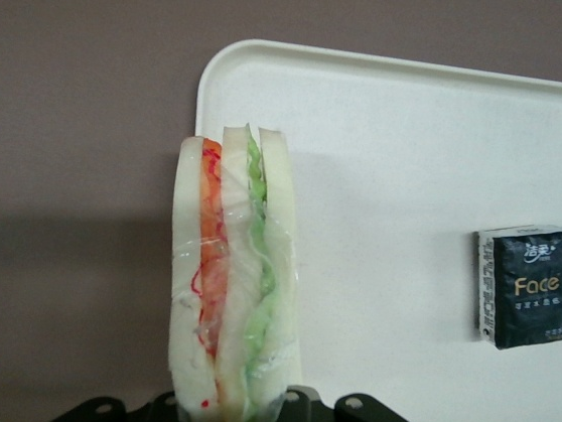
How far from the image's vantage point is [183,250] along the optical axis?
0.464 ft

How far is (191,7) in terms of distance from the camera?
0.23 metres

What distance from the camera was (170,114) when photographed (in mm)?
234

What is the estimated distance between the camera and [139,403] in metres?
0.24

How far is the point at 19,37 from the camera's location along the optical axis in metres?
0.22

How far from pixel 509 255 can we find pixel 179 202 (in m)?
0.21

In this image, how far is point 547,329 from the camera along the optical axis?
0.809 ft

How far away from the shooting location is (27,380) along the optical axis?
0.23 meters

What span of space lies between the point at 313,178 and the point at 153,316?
0.425 ft

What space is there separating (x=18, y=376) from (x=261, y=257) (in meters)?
0.19

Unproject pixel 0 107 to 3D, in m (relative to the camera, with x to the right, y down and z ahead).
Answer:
(-0.156, -0.058, 0.223)

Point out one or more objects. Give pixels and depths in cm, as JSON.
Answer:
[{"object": "sandwich", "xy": [234, 290], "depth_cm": 13.2}, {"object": "tray", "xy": [393, 149], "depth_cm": 25.1}]

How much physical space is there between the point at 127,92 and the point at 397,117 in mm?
166

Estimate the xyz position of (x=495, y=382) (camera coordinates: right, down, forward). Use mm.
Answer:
(152, 122, 270)

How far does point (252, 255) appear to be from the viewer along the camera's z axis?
141 millimetres

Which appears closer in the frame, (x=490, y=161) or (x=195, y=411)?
(x=195, y=411)

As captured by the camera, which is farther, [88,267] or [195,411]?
[88,267]

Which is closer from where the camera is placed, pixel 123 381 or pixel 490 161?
pixel 123 381
